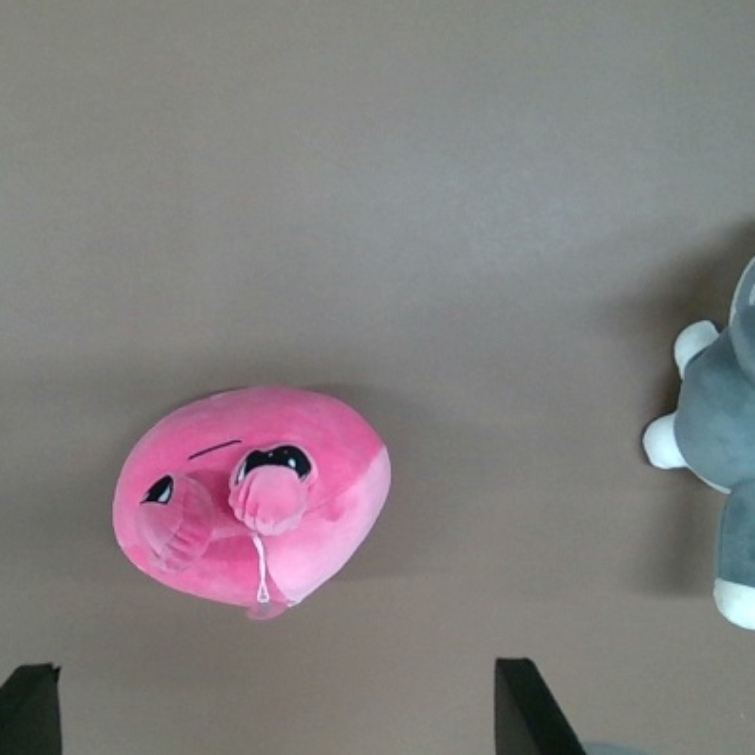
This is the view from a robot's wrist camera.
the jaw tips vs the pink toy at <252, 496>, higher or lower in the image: Lower
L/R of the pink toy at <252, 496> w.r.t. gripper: Left
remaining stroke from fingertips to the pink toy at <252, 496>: 0.227 m
